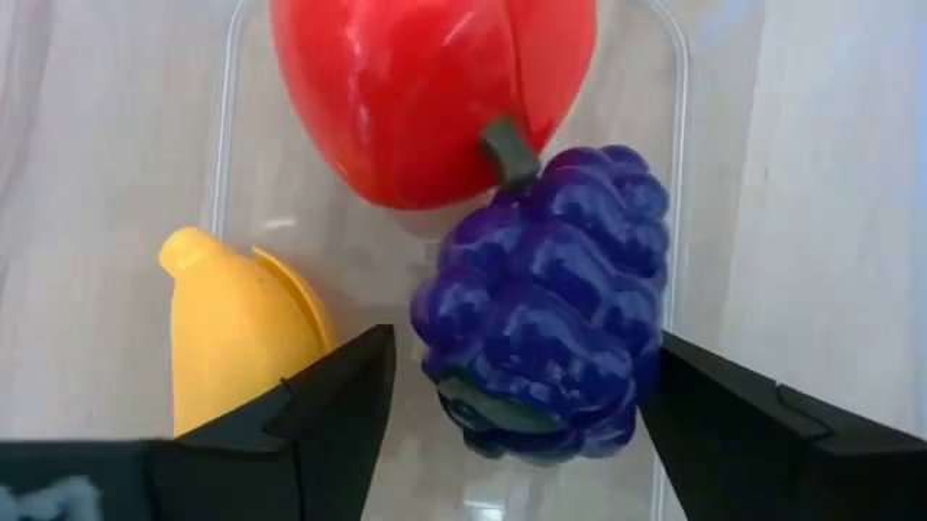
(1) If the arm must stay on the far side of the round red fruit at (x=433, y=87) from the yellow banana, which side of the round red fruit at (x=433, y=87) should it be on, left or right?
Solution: Right
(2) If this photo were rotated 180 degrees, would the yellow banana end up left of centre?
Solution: No
